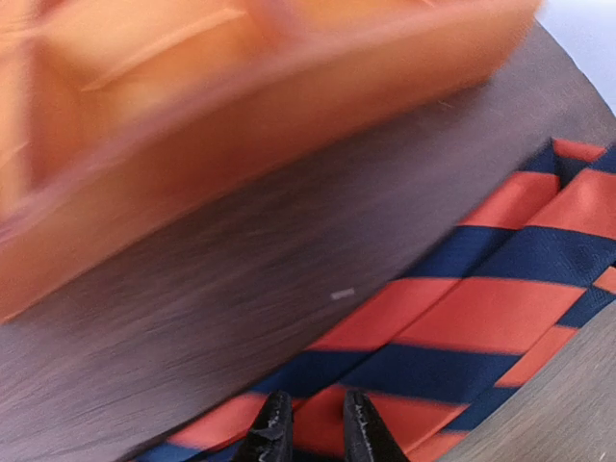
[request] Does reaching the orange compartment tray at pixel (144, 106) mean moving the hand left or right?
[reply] left
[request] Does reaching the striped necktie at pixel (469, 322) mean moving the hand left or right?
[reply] right
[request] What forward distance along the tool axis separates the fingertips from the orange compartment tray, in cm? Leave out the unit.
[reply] 7
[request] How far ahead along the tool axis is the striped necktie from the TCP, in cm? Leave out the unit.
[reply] 1
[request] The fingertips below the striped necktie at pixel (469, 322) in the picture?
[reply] yes
